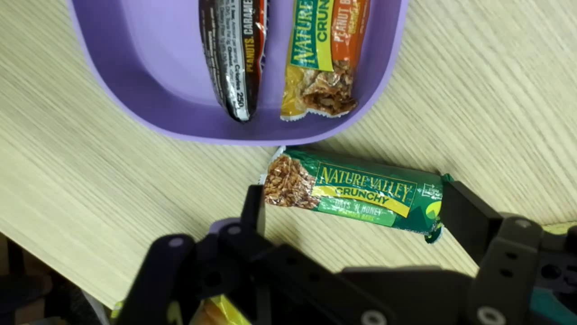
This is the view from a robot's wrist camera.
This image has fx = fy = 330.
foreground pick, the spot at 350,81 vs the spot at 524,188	spot at 350,81
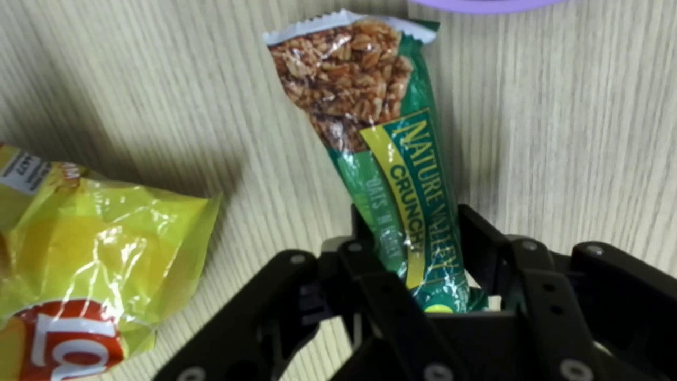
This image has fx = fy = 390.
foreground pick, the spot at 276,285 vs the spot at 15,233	spot at 276,285
